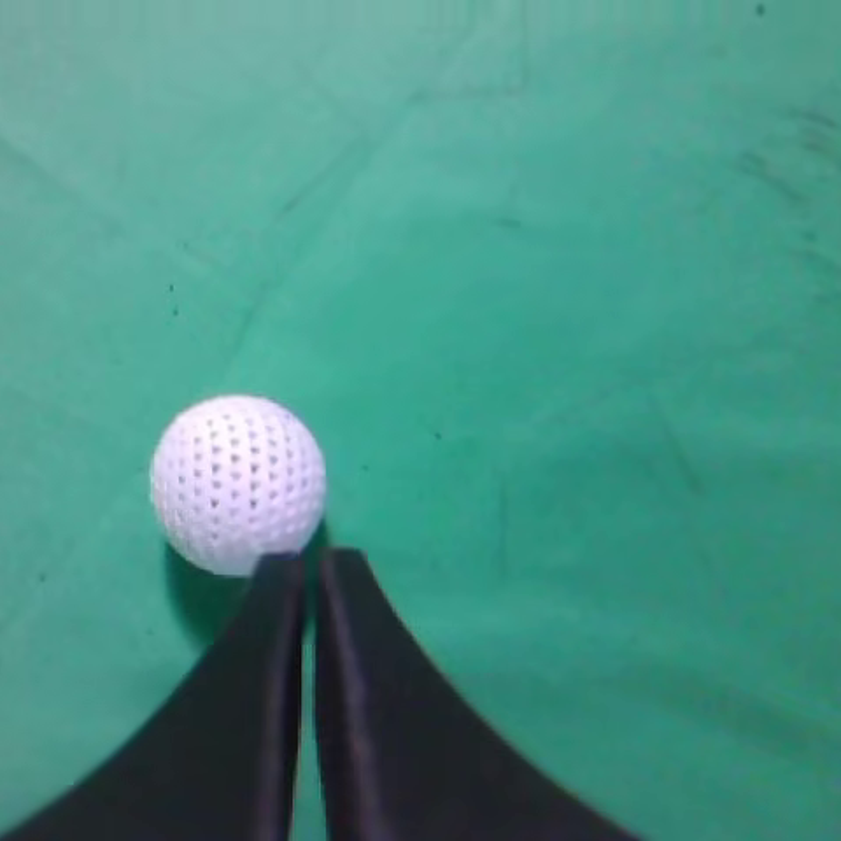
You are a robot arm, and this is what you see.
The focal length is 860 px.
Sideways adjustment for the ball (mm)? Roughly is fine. 15 mm left
